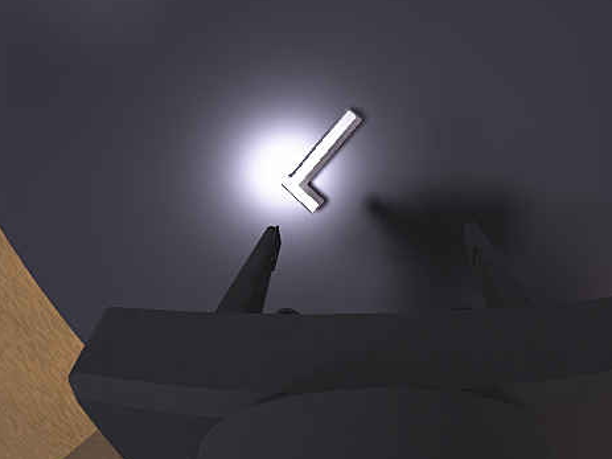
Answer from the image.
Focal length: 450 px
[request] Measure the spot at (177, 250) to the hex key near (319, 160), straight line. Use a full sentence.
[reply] The distance of the spot at (177, 250) from the hex key near (319, 160) is about 8.7 cm.
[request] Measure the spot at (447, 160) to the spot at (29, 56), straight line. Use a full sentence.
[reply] The distance of the spot at (447, 160) from the spot at (29, 56) is about 24.8 cm.
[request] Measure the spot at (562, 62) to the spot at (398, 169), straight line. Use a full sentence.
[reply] The distance of the spot at (562, 62) from the spot at (398, 169) is about 8.0 cm.
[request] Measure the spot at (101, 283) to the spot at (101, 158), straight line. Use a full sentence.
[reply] The distance of the spot at (101, 283) from the spot at (101, 158) is about 7.0 cm.
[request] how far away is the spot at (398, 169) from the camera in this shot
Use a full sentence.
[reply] The depth of the spot at (398, 169) is 17.4 cm.
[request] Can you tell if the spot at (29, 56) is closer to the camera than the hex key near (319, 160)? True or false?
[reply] false
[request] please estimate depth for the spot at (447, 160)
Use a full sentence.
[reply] The spot at (447, 160) has a depth from the camera of 16.7 cm.
